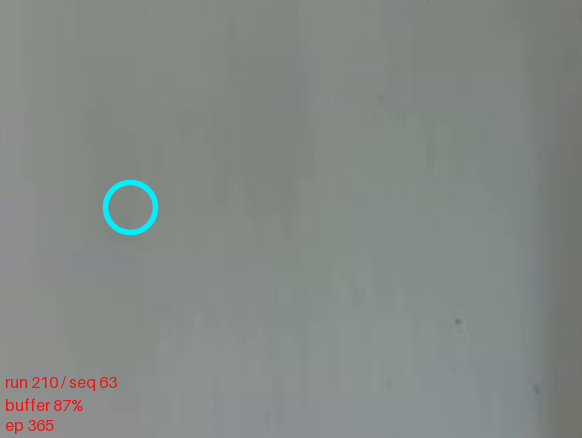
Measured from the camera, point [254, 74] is 22.8 cm away.
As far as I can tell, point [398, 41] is 23.8 cm from the camera.
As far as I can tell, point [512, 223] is 25.1 cm from the camera.
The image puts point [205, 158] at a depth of 22.6 cm.
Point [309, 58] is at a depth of 23.1 cm.
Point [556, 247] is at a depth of 25.6 cm.
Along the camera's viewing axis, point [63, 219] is 21.8 cm out.
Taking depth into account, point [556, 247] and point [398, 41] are 5.1 cm apart.
